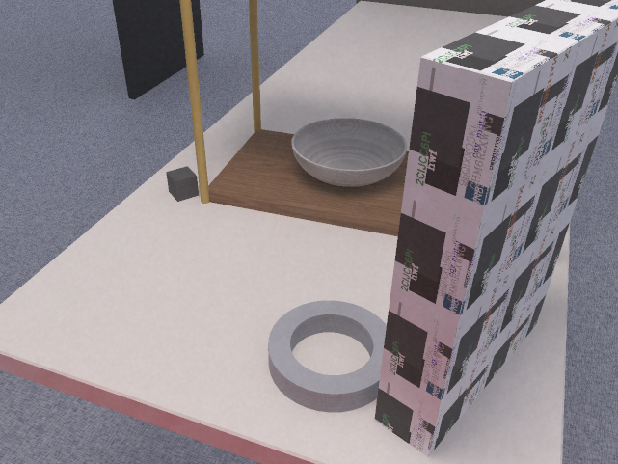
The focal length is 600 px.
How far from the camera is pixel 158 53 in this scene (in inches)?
109.84

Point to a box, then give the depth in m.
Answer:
(491,199), 0.341 m

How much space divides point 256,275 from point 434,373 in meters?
0.278

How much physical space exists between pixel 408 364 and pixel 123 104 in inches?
97.63

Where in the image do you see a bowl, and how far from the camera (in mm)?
[348, 150], 847 mm

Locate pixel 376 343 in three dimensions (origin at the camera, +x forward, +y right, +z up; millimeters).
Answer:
(542, 61, -102)

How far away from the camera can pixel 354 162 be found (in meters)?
0.829

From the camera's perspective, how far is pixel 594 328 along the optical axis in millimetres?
1547

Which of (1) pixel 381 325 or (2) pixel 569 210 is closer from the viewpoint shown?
(2) pixel 569 210

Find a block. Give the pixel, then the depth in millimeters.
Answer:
[182,183], 766 millimeters

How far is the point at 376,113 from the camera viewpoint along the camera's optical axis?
1.013 metres

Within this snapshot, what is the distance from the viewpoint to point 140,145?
7.673 feet

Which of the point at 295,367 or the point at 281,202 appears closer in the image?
the point at 295,367

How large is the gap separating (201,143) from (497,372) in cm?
42.5

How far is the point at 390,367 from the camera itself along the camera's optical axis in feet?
1.498

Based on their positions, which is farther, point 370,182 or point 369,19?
point 369,19

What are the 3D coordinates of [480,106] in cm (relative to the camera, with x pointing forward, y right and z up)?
(31.2, 9.0, 6.5)

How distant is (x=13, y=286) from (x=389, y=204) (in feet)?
4.251

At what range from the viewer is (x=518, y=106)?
0.315 meters

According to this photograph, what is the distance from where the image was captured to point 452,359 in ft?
1.358
